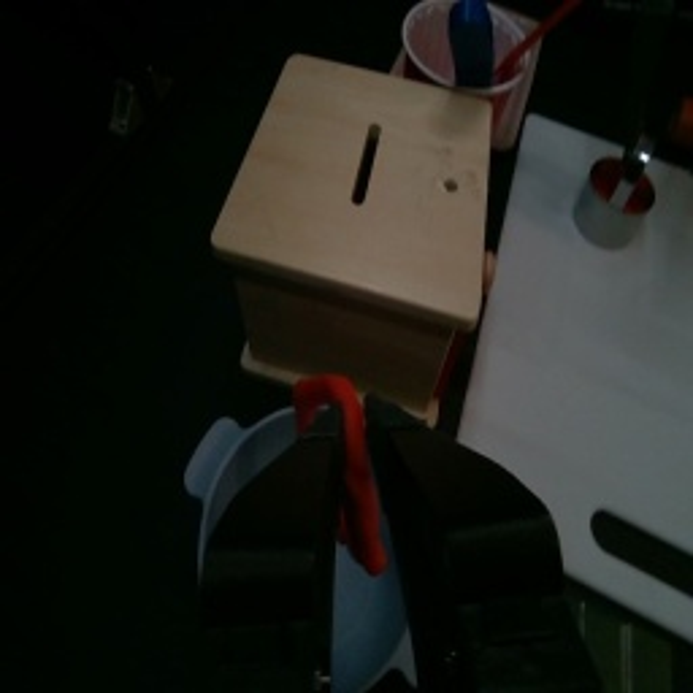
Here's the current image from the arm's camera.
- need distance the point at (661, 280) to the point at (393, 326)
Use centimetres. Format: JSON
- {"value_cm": 27.5}
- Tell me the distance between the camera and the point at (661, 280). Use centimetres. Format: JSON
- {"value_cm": 36.0}
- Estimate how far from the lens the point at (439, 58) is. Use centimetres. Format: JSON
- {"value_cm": 33.9}
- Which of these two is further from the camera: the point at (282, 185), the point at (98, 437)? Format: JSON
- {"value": "point at (98, 437)"}
